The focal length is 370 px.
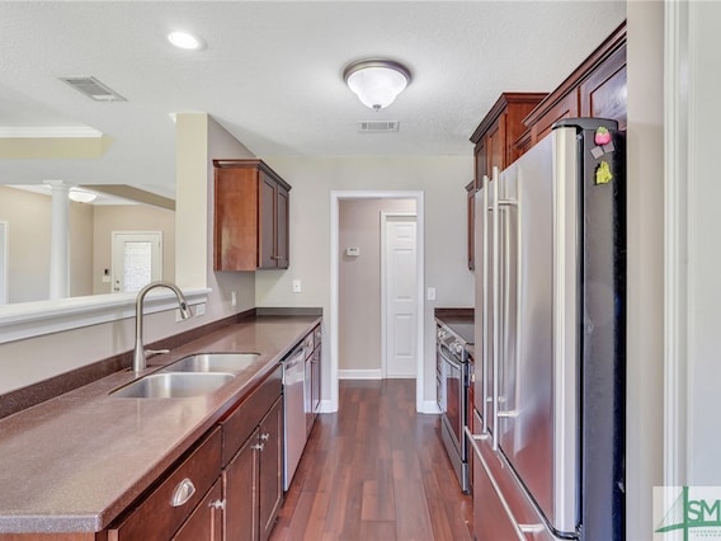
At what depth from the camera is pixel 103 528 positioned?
753mm

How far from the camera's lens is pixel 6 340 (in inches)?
49.6

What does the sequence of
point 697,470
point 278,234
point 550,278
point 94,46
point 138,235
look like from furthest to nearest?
point 138,235 → point 278,234 → point 94,46 → point 550,278 → point 697,470

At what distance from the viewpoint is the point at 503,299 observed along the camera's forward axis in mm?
1282

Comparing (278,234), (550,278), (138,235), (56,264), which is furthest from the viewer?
(138,235)

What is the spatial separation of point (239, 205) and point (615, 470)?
2673mm

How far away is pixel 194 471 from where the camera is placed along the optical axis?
109cm

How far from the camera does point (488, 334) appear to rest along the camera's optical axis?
4.76 ft

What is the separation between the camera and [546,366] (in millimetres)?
997

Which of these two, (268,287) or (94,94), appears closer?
(94,94)

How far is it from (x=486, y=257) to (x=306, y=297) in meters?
2.49

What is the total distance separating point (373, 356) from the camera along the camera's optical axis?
4793 millimetres

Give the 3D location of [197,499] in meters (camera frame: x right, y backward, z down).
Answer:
(-0.48, -1.11, 0.67)

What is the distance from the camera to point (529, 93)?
84.5 inches

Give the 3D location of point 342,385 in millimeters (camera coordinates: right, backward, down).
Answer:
(-215, -4479, 1391)

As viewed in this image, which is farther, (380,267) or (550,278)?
(380,267)

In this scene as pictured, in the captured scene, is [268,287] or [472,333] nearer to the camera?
[472,333]

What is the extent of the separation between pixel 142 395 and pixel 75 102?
81.5 inches

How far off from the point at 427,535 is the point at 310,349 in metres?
1.48

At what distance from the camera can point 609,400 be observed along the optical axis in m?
0.93

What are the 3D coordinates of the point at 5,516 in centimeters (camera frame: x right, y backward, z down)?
(-68, -74, 47)

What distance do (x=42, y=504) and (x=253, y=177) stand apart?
2.37 metres

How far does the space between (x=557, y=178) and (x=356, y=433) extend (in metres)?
2.77
